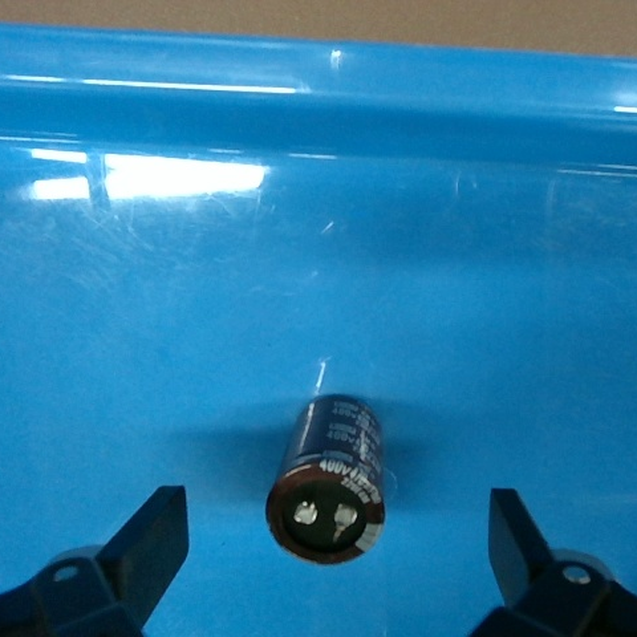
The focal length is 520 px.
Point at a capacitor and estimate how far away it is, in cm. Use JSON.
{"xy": [329, 481], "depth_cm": 12.8}
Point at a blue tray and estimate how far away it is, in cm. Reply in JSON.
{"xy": [579, 266], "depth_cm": 16.1}
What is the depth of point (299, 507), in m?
0.130
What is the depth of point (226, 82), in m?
0.118
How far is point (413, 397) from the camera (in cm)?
17.3
